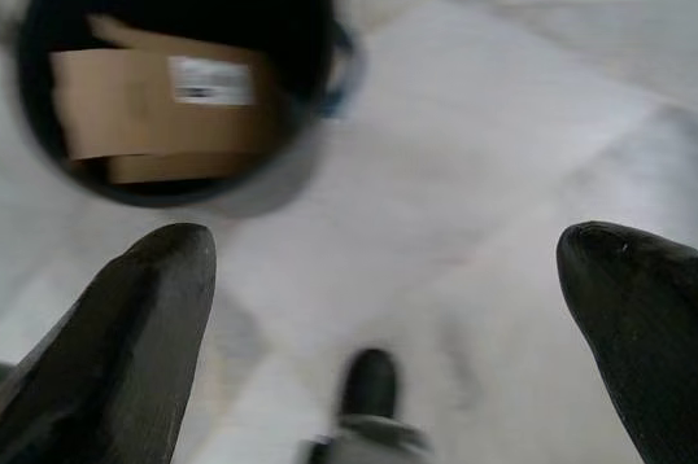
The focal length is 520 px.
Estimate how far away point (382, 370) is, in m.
0.62
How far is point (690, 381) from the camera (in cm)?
6.7
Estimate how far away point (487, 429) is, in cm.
61.2
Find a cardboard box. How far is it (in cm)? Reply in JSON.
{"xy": [170, 108], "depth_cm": 54.7}
